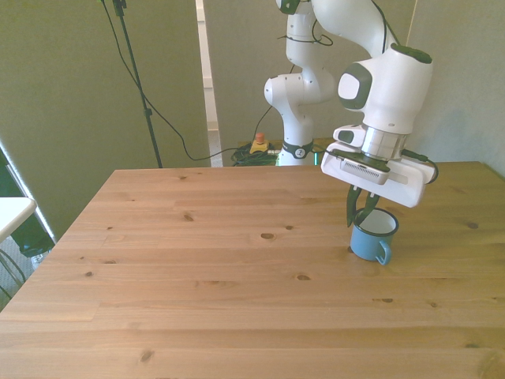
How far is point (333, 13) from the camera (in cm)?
66.0
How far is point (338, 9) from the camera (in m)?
0.652
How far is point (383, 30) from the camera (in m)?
0.658
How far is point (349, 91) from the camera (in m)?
0.574
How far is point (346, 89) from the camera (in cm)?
58.4
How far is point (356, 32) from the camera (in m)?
0.684
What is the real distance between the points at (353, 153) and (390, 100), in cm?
11.9
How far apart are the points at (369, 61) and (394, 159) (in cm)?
18.2
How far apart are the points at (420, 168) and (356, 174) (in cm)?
11.2
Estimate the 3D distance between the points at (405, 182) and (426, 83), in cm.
16.9
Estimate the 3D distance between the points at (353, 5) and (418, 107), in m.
0.286
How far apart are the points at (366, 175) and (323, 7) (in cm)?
37.7
